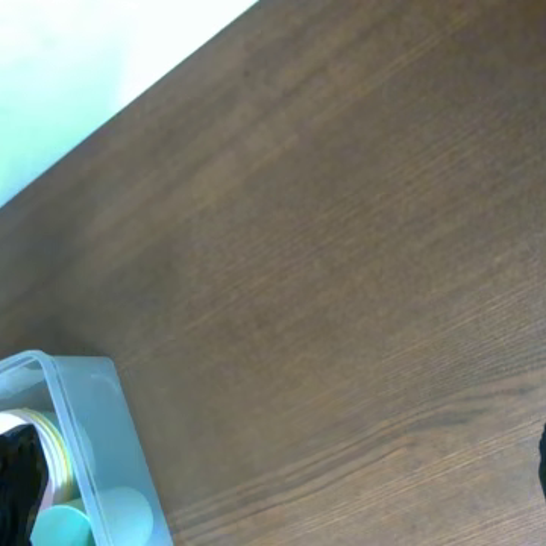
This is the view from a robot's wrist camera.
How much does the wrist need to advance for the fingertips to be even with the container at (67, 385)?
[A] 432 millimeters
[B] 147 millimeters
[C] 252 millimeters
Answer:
[C] 252 millimeters
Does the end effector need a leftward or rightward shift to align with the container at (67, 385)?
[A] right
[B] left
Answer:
[B] left
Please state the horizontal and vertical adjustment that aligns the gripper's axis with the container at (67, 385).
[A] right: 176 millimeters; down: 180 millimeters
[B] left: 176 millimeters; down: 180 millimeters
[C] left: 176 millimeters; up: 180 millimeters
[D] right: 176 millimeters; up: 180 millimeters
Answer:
[B] left: 176 millimeters; down: 180 millimeters
